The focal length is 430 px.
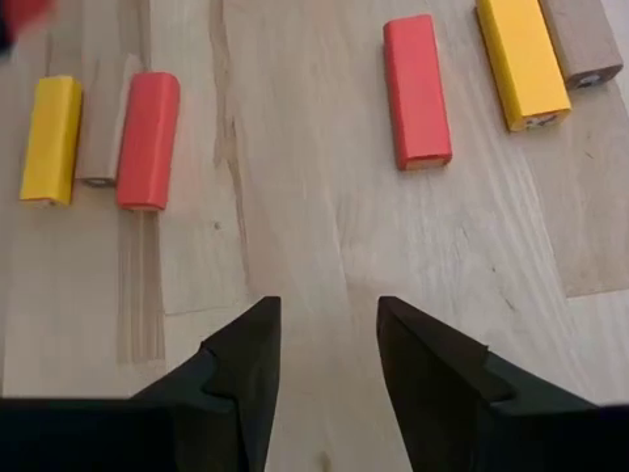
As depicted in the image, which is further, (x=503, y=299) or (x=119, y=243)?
(x=119, y=243)

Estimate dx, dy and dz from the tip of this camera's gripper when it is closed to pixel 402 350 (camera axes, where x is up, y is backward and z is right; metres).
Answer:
(-0.004, 0.021, 0.013)

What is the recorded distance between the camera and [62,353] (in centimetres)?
21.5

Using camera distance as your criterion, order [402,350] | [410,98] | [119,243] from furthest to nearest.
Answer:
[119,243] → [410,98] → [402,350]

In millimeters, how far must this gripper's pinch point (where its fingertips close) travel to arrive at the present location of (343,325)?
92

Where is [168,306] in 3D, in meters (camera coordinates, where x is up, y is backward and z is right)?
(-0.036, -0.213, -0.075)

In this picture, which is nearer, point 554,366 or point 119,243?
point 554,366

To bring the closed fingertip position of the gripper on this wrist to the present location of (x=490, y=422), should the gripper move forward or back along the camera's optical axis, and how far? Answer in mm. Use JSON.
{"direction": "back", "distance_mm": 52}

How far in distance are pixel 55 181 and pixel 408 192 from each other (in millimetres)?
188

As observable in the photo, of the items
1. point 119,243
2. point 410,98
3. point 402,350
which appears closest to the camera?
point 402,350

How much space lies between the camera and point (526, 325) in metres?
0.188

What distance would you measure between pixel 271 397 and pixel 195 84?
20.5 cm

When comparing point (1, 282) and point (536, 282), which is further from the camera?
point (1, 282)

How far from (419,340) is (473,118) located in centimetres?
16.4

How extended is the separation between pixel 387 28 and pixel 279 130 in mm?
74

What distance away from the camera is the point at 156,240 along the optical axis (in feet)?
0.728

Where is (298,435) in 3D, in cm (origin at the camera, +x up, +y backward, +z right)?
(-9.0, -19.0, -0.8)

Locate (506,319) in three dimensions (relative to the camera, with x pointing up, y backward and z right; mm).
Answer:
(-37, -189, 84)

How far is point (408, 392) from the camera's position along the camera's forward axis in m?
0.086

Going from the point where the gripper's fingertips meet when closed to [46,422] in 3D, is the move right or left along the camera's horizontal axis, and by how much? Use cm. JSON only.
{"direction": "left", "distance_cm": 2.7}

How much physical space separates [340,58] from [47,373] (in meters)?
0.228

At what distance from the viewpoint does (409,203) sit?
0.679ft

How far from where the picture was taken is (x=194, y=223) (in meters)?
0.221

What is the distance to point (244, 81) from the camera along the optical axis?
23.5 cm

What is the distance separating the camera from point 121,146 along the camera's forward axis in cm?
22.4

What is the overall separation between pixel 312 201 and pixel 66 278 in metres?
0.141

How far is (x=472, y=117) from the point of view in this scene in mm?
212
